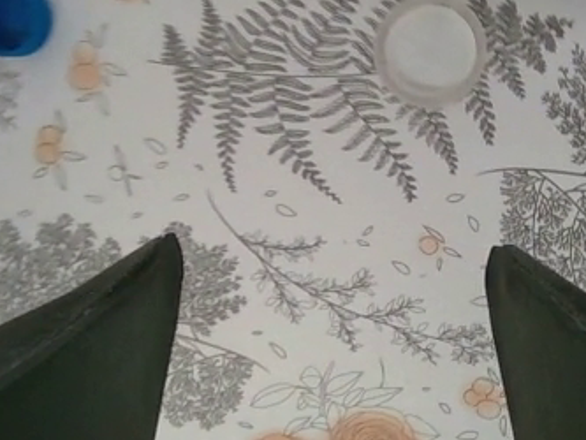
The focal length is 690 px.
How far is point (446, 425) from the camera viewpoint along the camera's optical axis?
287mm

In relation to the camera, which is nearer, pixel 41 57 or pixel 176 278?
pixel 176 278

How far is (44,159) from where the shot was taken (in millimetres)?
298

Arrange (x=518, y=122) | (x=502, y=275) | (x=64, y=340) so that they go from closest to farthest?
(x=64, y=340) < (x=502, y=275) < (x=518, y=122)

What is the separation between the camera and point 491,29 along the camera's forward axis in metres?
0.25

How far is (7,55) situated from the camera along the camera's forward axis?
0.28m

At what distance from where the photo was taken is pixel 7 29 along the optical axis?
11.20 inches

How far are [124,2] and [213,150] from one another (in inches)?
2.73

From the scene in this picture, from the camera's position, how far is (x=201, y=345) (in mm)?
301

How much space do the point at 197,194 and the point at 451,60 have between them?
0.377ft

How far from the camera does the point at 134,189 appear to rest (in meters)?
0.29

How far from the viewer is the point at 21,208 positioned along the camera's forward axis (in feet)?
1.00

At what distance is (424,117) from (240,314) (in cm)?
11.2

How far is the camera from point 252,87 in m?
0.27

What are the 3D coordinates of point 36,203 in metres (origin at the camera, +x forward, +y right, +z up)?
(0.303, -0.109, 0.008)

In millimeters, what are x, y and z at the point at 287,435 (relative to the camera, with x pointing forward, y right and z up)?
(302, -2, -91)

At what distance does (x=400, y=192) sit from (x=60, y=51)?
0.494 ft

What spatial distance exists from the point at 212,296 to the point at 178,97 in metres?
0.08

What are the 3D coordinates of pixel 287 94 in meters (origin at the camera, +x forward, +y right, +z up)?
(0.272, -0.002, 0.050)

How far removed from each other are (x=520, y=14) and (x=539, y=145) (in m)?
0.05

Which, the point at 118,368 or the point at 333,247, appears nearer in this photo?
the point at 118,368

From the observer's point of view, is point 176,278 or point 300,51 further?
point 300,51

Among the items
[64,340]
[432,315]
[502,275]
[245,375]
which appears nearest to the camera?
[64,340]
